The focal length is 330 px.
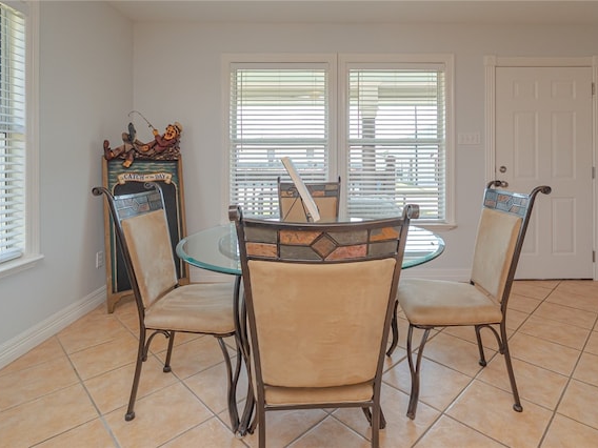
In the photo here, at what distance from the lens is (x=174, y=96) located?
312 cm

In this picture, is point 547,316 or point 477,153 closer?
point 547,316

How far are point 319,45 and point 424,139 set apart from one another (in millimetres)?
1361

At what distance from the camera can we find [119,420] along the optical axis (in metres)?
1.39

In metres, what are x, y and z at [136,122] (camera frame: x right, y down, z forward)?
(-1.57, -0.98, 3.12)

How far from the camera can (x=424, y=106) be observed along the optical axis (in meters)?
3.24

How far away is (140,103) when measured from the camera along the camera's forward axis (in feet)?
10.2

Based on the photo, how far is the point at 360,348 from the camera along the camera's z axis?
0.95m

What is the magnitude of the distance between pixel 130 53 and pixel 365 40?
223 centimetres

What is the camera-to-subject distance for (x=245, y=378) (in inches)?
68.3

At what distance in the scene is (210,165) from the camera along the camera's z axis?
3184mm

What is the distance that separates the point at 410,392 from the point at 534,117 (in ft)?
9.89

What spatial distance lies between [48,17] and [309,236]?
97.1 inches

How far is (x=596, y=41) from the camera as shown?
10.7 ft

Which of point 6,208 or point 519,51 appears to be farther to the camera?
point 519,51

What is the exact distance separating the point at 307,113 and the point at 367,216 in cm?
115

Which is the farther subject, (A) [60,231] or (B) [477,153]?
(B) [477,153]

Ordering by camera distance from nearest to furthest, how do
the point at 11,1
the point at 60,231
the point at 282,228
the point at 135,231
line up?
the point at 282,228
the point at 135,231
the point at 11,1
the point at 60,231

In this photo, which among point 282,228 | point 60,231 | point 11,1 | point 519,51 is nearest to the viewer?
point 282,228

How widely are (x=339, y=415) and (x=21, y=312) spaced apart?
1919mm

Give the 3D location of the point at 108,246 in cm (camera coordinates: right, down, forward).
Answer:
(-150, 18, 255)

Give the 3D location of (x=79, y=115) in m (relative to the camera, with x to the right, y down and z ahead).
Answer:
(-1.64, -0.81, 2.40)

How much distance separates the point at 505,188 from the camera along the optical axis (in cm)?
327
